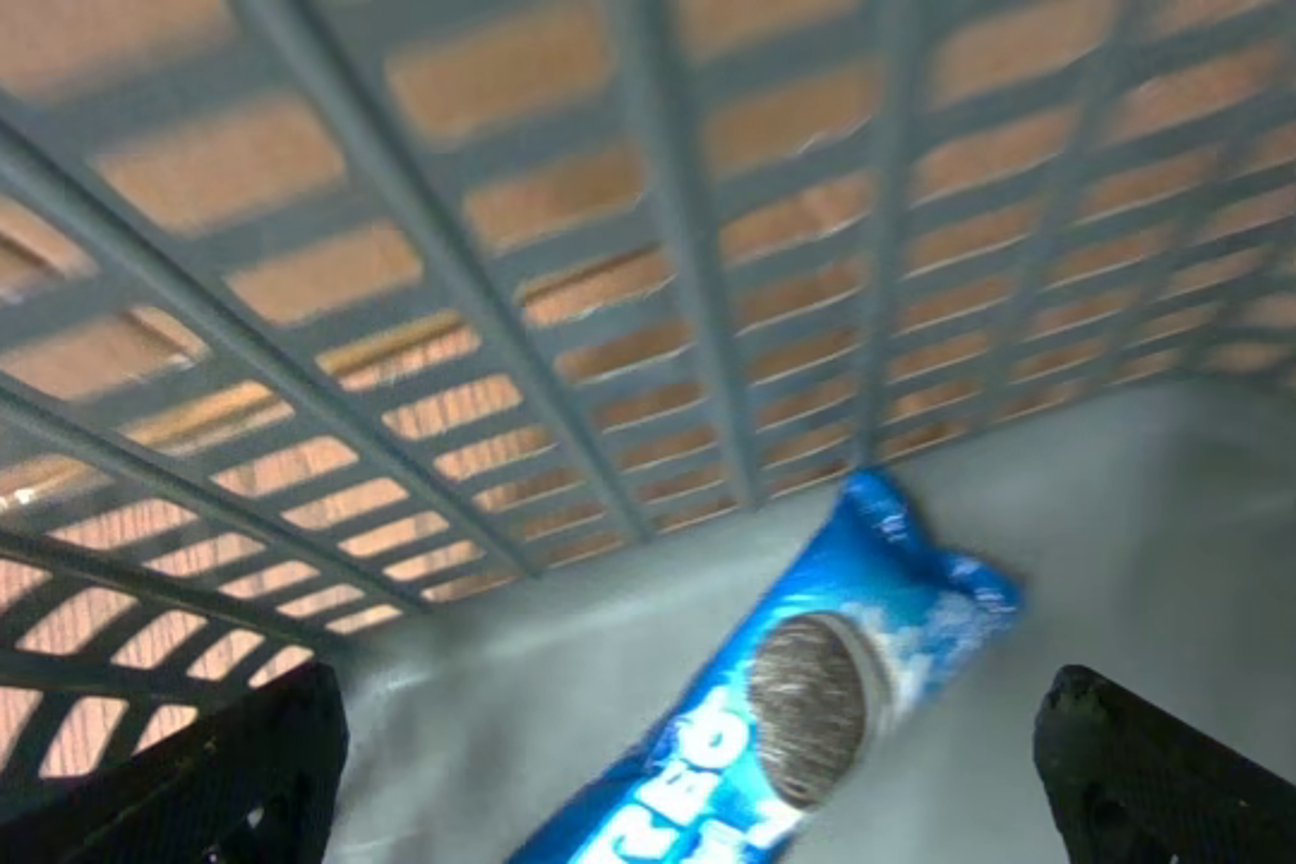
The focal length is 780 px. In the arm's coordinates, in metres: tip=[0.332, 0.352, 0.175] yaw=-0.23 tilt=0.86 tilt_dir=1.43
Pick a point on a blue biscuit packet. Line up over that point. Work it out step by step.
Blue biscuit packet: pixel (884, 608)
Spot straight below the gripper: (730, 739)
Offset right in the image ≈ 0.043 m
Offset up in the image ≈ 0.034 m
Image right, in the arm's axes = (cos(yaw), sin(yaw)) = (cos(-0.23), sin(-0.23)) = (0.974, -0.228)
Image up, in the arm's axes = (-sin(yaw), cos(yaw)) = (0.228, 0.974)
Move = offset right × image right + offset up × image up = 0.043 × (0.974, -0.228) + 0.034 × (0.228, 0.974) = (0.050, 0.023) m
Target = tip + move = (0.332, 0.352) + (0.050, 0.023) = (0.382, 0.375) m
Distance to move = √(0.050² + 0.023²) = 0.055 m
Lined up before the move (within 0.02 m)? 0.055 ≥ 0.02, so no
